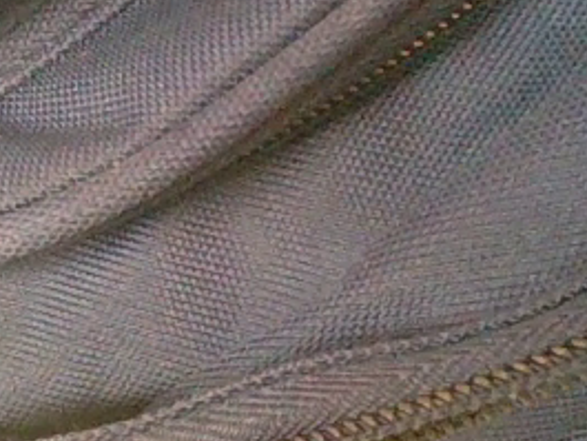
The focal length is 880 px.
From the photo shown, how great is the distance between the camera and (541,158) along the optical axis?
0.082 m

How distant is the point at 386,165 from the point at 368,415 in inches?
0.95

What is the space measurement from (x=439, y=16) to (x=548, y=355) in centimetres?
3.3

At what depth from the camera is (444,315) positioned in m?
0.082

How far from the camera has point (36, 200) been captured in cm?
8.9

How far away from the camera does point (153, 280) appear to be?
9.0cm

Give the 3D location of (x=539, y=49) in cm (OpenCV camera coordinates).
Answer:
(2.3, -1.6, 8.5)

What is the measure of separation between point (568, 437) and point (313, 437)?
0.096ft

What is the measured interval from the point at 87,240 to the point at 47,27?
0.023 meters

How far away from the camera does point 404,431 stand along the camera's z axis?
0.274 ft

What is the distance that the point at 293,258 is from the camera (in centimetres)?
8.7

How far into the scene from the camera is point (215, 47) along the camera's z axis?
0.086 meters

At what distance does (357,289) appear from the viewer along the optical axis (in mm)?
85

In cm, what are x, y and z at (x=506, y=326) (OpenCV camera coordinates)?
(1.9, 1.0, 8.0)

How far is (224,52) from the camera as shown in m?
0.086

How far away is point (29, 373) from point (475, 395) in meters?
0.047

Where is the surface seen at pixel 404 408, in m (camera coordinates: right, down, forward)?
(0.010, 0.017, 0.081)
